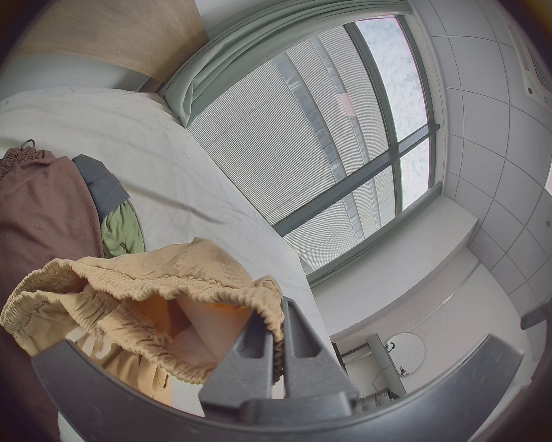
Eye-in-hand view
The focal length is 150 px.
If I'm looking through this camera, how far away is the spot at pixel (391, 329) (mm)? The depth is 1621 millimeters.
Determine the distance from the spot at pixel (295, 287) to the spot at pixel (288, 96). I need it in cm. Approximately 138.6 centimeters.
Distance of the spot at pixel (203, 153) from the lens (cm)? Its depth is about 92.0 centimeters.
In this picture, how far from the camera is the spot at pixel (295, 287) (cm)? 102.2 centimeters.
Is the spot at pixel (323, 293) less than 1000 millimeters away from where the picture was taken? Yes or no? no
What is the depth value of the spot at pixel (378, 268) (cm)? Estimated at 177.6 centimeters.
